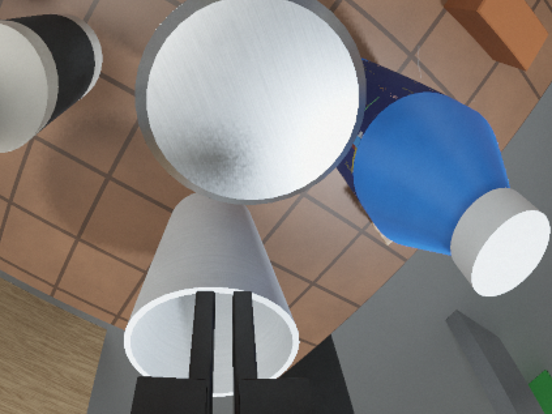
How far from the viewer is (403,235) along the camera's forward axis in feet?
0.43

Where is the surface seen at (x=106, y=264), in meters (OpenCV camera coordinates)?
(-0.126, 0.043, 0.261)

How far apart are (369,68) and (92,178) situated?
0.18 metres

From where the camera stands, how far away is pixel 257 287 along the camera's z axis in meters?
0.16

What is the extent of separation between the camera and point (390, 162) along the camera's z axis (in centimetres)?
12.3

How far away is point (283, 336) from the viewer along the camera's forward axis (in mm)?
185

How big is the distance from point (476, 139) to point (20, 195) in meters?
0.27

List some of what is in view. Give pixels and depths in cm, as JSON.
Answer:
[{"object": "bottle", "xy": [441, 183], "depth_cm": 11.0}, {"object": "can", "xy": [251, 93], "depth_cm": 9.7}, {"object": "cup", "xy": [209, 263], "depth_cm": 16.2}]

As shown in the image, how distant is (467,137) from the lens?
113mm

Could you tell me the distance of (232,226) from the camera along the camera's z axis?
20.2cm

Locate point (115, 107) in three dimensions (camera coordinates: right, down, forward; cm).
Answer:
(-9.5, -6.0, 20.7)

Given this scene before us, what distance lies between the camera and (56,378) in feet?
3.08

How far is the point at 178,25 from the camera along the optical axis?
0.278 feet

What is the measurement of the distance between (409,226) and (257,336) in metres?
0.12
